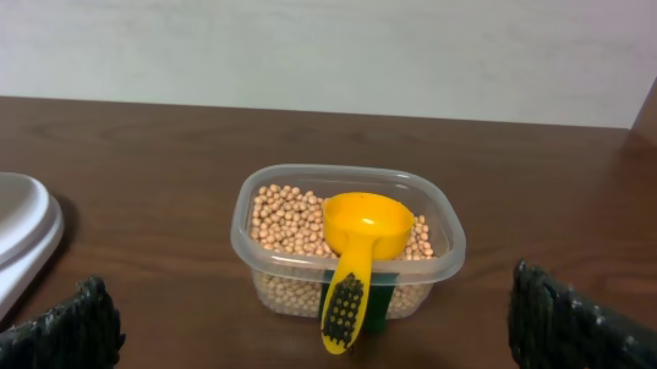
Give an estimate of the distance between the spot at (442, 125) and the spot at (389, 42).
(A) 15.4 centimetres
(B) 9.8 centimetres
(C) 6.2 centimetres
A
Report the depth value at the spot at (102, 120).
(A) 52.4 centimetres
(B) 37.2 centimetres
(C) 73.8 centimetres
A
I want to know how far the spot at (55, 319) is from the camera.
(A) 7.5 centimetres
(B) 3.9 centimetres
A
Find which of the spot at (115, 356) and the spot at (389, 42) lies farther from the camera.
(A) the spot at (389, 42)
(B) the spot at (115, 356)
A
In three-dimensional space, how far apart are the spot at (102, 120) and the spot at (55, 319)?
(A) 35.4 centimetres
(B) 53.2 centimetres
B
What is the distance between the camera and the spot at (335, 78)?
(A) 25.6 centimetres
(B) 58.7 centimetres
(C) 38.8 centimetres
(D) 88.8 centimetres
B
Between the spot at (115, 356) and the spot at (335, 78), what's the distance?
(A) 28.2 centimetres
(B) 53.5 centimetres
B
